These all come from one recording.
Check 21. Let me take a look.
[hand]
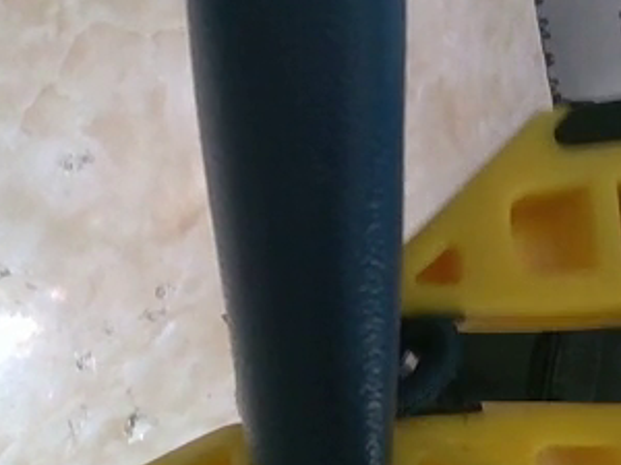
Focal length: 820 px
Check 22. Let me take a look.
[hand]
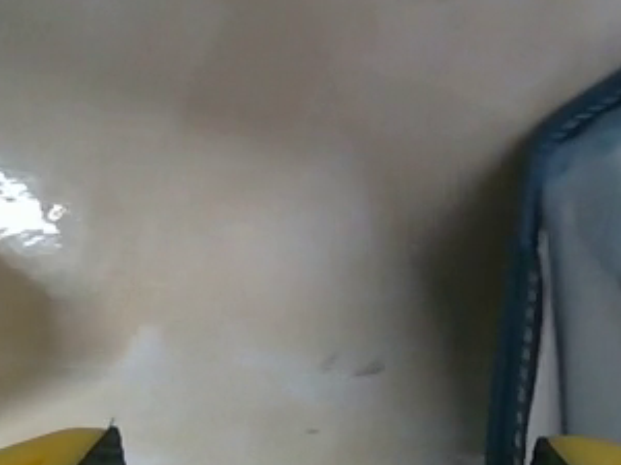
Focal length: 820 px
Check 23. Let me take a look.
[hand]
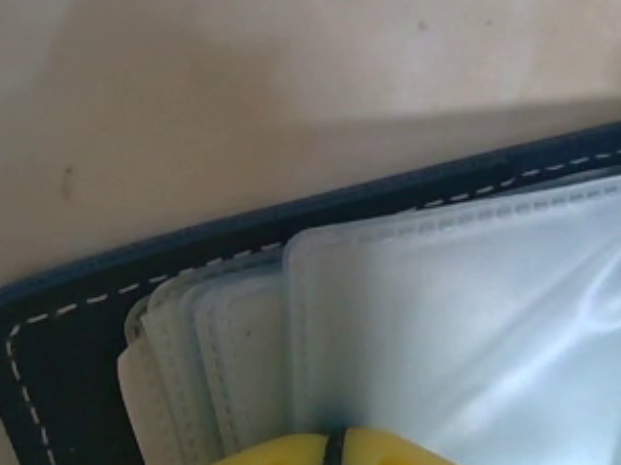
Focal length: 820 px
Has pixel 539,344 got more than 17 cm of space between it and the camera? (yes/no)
No.
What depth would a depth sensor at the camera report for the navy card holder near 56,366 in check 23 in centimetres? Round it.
The navy card holder near 56,366 in check 23 sits about 9 cm away.
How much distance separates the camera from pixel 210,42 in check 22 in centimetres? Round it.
The depth is 9 cm.
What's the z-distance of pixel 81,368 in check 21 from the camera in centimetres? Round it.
I'd estimate 32 cm.
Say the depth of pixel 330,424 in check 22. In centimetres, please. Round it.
Pixel 330,424 in check 22 sits about 14 cm away.
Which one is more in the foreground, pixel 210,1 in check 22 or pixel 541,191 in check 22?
Pixel 210,1 in check 22, by the look of it.
